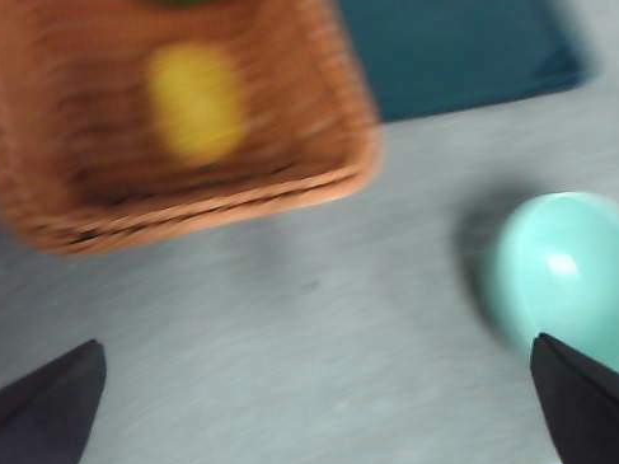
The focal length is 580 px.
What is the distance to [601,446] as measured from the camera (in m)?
0.097

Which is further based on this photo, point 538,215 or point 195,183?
point 538,215

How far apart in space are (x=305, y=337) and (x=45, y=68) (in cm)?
21.6

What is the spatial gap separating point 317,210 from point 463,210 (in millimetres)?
110

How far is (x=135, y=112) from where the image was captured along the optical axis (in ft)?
1.119

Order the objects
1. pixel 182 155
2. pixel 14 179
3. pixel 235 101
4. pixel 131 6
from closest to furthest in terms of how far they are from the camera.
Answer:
pixel 14 179
pixel 182 155
pixel 235 101
pixel 131 6

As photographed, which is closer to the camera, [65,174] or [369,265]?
[65,174]

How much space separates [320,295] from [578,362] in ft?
0.835

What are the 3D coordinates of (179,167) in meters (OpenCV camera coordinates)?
(-0.076, -0.038, 0.340)

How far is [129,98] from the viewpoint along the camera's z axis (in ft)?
1.124

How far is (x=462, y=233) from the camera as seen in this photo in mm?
402

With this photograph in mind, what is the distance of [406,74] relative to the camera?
421 mm

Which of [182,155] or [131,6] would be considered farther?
[131,6]

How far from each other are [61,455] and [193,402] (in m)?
0.217

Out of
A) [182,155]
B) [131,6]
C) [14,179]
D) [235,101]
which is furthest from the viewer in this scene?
[131,6]

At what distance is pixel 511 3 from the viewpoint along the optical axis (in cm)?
47.7

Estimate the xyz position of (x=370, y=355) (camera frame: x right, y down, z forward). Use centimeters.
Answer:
(3.7, 7.6, 35.5)

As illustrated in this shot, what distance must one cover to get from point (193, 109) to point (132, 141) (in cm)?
5.4

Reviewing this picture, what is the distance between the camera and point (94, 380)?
0.390 ft

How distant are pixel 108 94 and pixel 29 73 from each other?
42 mm

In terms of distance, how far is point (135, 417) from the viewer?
1.005ft

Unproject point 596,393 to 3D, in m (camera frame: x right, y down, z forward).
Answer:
(0.048, 0.027, 0.096)

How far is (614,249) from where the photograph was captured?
1.286ft
